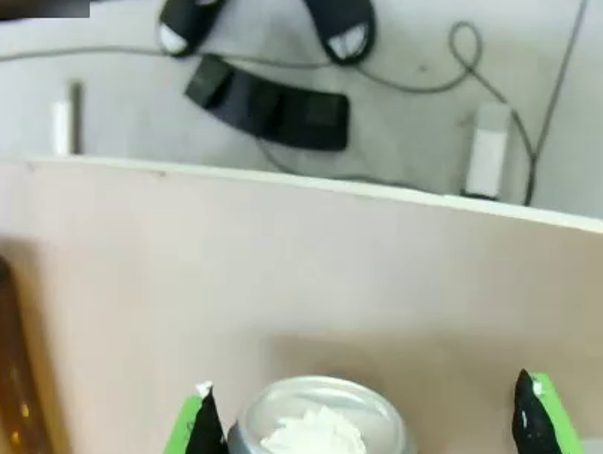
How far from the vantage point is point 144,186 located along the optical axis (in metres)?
0.173

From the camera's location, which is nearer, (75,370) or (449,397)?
(449,397)

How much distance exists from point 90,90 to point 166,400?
1227 mm

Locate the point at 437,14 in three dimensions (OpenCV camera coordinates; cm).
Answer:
(24.7, -40.2, 95.2)

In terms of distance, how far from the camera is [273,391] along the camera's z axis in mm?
140

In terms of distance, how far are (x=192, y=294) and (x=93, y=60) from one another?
1.232m

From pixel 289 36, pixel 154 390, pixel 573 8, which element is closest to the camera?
pixel 154 390

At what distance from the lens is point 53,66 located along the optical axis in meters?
1.279

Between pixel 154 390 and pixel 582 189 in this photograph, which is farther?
pixel 582 189

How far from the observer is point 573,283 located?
133 millimetres

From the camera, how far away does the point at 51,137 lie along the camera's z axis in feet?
4.367

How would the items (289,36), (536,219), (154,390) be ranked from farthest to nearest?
1. (289,36)
2. (154,390)
3. (536,219)

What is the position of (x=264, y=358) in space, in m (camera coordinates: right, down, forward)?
(-0.012, 0.042, 0.171)

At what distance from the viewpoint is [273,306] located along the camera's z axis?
166 mm

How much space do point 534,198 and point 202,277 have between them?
0.923 meters

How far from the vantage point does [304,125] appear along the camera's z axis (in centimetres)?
105.8

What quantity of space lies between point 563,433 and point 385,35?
98.9 centimetres

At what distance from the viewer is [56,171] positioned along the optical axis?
186 mm

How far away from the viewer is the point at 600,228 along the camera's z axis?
13.0 centimetres

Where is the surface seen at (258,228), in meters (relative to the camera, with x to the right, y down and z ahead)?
(-0.013, 0.000, 0.162)

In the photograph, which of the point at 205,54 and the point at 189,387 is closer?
the point at 189,387

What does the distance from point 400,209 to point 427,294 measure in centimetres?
2.5

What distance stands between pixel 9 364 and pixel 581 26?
3.313 ft
